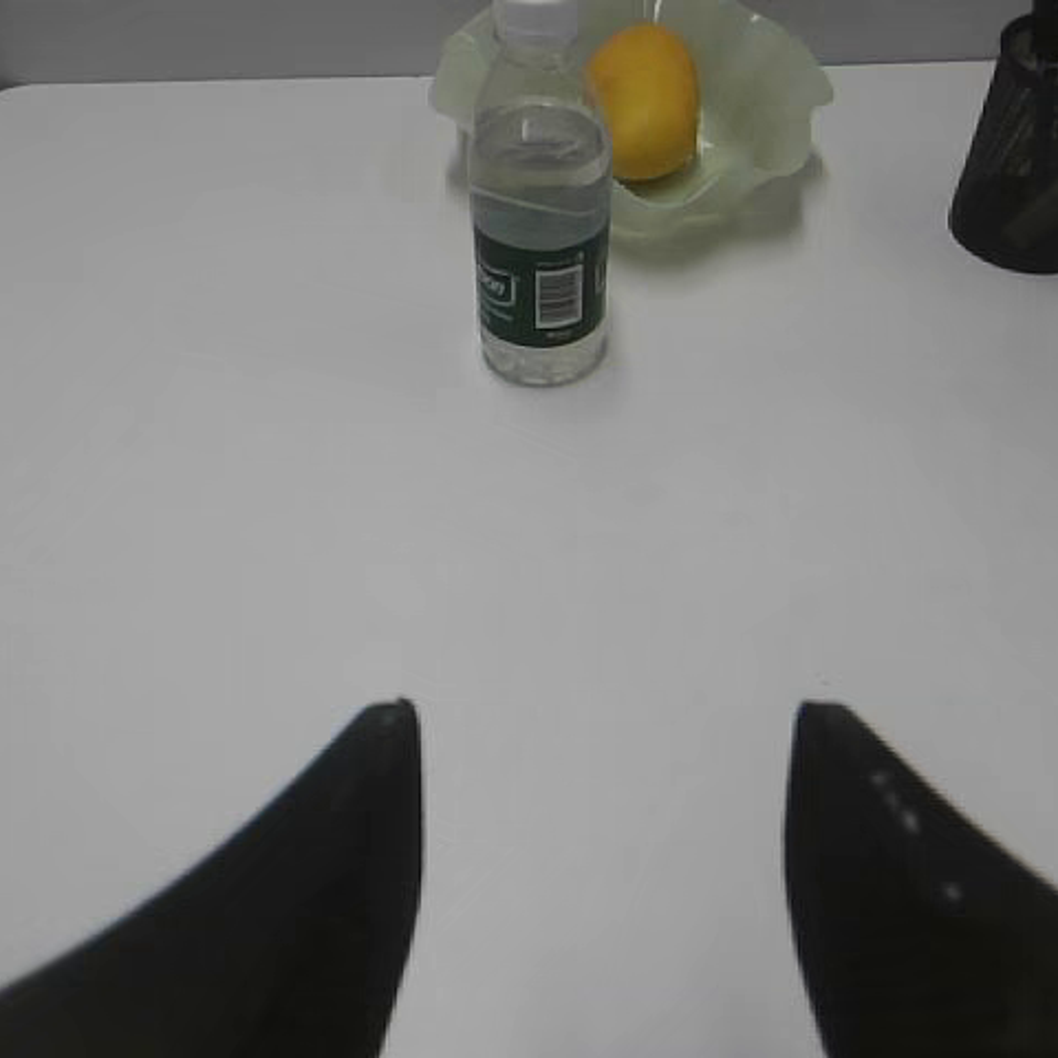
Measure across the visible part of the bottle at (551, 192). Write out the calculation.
Physical size ~ 5.6 cm
Edge pixels: (470, 192), (609, 192)
Apparent size = 609 - 470 = 139 px
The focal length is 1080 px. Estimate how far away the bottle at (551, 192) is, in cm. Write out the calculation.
Depth = focal length * physical size / apparent size = 1080 * 5.6 / 139 = 43.5 cm
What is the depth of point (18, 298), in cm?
53.3
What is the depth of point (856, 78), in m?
0.689
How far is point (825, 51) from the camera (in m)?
0.695
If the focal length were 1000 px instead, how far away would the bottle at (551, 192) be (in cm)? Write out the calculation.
Depth = focal length * physical size / apparent size = 1000 * 5.6 / 139 = 40.3 cm
